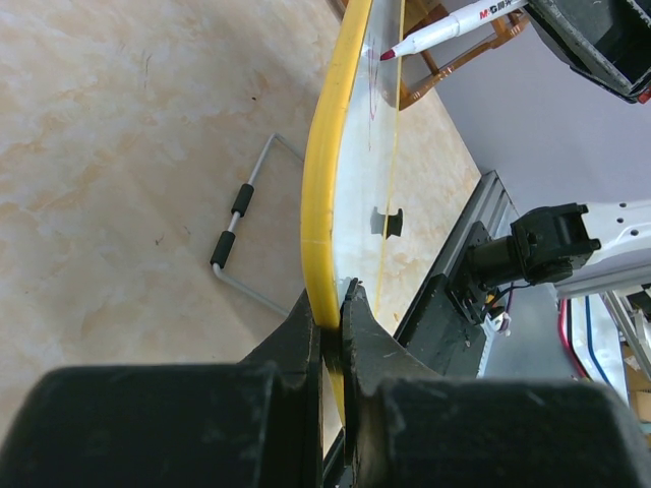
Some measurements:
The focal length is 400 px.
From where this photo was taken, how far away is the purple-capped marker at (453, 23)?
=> 16.8 centimetres
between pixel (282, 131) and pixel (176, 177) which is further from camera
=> Pixel (282, 131)
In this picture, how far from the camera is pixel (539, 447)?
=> 3.1 centimetres
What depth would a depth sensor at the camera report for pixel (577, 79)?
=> 64.8 centimetres
